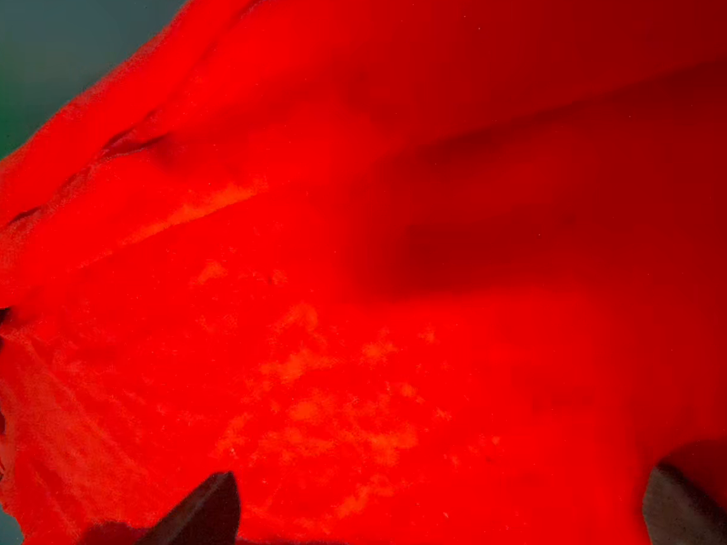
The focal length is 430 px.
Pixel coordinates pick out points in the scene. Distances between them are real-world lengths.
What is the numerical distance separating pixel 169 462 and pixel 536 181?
22.1 centimetres

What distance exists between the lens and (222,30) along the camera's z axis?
126 millimetres

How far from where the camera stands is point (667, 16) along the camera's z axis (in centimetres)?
6.5

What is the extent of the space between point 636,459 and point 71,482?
36.6cm

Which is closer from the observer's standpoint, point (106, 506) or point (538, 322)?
point (538, 322)

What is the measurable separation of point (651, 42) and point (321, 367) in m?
0.119

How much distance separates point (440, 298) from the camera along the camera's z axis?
108 millimetres

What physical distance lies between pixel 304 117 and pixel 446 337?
2.55 inches

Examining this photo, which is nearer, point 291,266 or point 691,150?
point 691,150

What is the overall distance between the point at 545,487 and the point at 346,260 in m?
0.078

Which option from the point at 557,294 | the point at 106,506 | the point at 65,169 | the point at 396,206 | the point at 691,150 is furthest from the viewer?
the point at 106,506

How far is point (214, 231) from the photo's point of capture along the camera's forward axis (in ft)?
0.519

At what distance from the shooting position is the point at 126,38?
16.7 centimetres

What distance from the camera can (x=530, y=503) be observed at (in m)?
0.107

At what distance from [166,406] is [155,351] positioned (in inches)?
1.06

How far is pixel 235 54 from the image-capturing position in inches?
4.80

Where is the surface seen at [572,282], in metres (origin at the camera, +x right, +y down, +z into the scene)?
(0.046, 0.002, 0.087)

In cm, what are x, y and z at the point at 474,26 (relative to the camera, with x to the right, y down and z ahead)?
(2.3, -4.7, 8.3)

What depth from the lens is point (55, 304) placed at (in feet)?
0.868

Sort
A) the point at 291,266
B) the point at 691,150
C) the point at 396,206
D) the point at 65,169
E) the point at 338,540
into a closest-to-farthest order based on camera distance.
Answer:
1. the point at 691,150
2. the point at 396,206
3. the point at 291,266
4. the point at 338,540
5. the point at 65,169

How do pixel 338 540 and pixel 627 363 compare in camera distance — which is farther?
pixel 338 540

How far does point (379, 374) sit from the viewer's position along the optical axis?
0.421 feet

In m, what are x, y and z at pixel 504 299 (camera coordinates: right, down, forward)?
(0.034, 0.006, 0.098)
